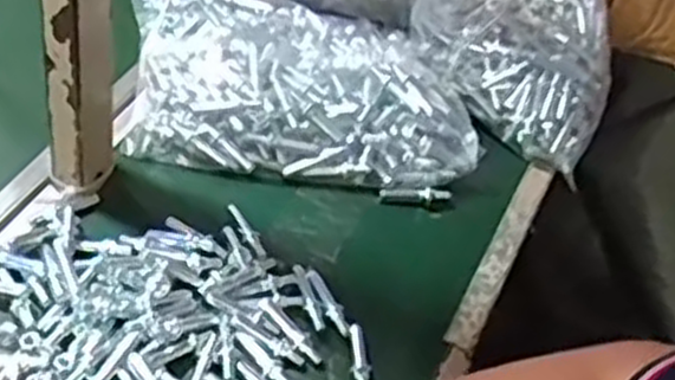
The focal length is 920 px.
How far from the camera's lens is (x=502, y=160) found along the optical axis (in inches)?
28.63

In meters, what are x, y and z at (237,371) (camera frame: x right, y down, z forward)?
(-0.060, 0.108, 0.546)

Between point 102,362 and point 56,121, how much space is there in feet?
0.513

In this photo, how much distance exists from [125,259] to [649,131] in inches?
27.82

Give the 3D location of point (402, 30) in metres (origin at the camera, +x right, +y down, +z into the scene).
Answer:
(0.052, -0.131, 0.764)

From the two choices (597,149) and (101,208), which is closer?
(101,208)

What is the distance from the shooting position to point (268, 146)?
65.8 cm

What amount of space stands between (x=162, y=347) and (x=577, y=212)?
791 mm

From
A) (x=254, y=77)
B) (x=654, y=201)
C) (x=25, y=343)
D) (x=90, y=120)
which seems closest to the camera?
(x=25, y=343)

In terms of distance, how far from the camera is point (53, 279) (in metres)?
0.554

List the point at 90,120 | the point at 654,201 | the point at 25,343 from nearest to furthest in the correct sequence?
1. the point at 25,343
2. the point at 90,120
3. the point at 654,201

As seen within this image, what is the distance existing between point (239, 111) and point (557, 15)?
0.894 ft

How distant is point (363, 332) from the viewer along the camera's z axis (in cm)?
58.1

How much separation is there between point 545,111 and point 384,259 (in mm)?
177

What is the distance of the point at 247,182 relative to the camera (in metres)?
0.655

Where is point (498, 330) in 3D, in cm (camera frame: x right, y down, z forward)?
(21.0, 18.5, 123.7)

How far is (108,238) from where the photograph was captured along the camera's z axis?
595 mm

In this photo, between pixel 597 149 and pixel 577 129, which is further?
pixel 597 149

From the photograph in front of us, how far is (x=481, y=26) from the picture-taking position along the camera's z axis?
28.97 inches

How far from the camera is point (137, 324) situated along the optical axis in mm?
541

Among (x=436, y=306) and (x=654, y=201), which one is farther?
(x=654, y=201)

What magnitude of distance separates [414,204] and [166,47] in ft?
0.724

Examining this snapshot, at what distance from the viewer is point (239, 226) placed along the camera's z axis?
61.9 cm
